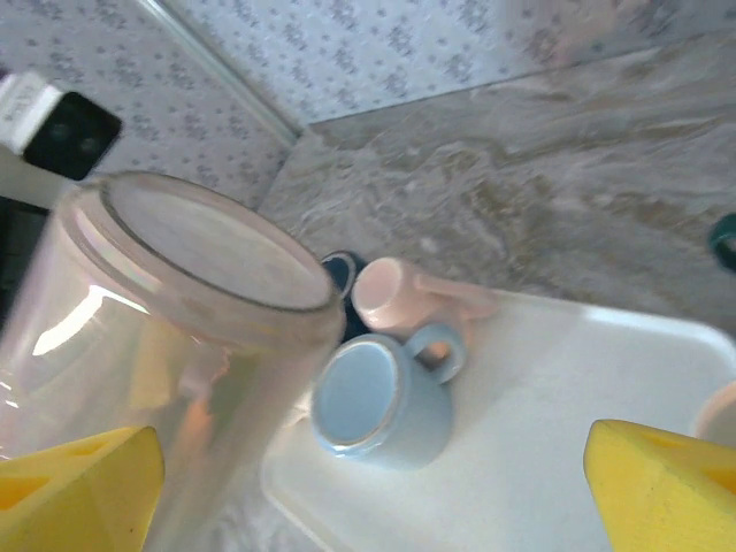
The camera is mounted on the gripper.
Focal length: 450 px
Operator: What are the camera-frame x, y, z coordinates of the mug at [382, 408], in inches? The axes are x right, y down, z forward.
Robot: (0.4, 3.9, 13.3)
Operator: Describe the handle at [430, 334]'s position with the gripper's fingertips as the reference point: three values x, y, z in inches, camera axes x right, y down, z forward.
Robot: (1.9, 0.5, 10.7)
